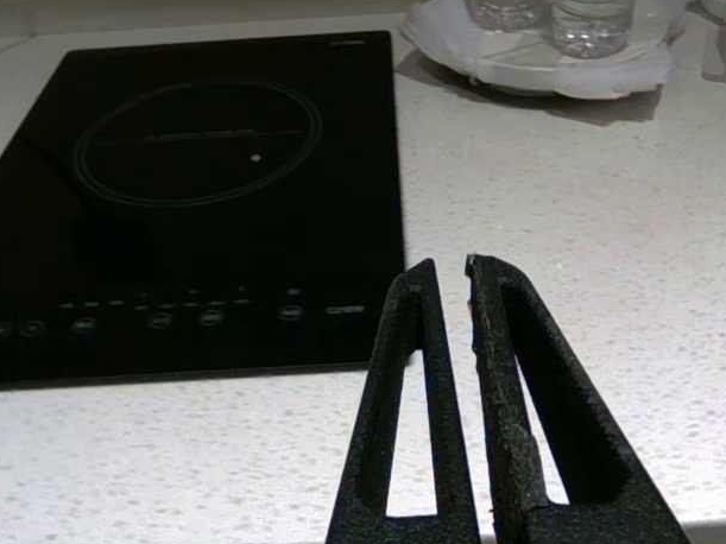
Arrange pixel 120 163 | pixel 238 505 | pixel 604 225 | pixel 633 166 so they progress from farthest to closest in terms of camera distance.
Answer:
pixel 120 163, pixel 633 166, pixel 604 225, pixel 238 505

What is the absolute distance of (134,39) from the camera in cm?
77.4

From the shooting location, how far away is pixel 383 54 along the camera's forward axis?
2.301 feet

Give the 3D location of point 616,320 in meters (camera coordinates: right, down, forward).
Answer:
(0.146, 0.028, 0.436)

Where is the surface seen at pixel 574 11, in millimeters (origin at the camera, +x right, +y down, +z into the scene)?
(167, -205, 604)

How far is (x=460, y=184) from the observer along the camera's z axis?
1.799ft

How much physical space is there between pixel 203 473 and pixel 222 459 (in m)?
0.011

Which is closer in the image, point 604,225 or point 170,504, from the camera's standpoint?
point 170,504

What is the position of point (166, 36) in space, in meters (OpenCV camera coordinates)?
(-0.192, -0.231, 0.771)

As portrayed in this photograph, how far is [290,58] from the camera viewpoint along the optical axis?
0.710 m

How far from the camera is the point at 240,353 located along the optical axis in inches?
16.97

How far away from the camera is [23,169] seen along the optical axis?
0.601m

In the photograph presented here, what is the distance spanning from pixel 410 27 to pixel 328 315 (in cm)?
31.6

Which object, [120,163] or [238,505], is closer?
[238,505]

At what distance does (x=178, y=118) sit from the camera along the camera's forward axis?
0.640 meters

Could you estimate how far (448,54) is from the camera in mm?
630

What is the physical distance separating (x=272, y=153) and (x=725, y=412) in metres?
0.365

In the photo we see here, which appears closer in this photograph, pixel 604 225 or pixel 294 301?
pixel 294 301

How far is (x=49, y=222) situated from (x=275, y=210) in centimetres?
15.7

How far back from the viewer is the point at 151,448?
1.289 ft

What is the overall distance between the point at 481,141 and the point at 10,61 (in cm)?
47.4

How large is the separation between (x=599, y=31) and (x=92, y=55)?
46.7 cm

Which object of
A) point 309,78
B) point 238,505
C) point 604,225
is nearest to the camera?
point 238,505
